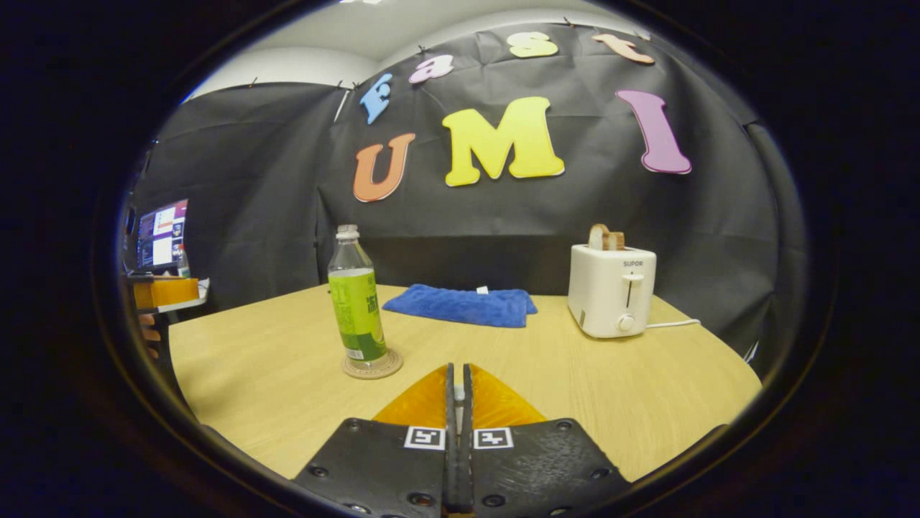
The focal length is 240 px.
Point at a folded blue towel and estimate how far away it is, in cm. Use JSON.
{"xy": [460, 306], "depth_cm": 52.2}
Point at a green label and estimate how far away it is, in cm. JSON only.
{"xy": [356, 302], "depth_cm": 25.9}
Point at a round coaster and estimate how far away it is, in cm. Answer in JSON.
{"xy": [391, 364], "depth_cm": 29.2}
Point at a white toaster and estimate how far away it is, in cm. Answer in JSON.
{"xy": [611, 291], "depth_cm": 32.0}
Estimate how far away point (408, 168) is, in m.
0.78
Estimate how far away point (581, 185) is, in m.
0.50
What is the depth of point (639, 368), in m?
0.22
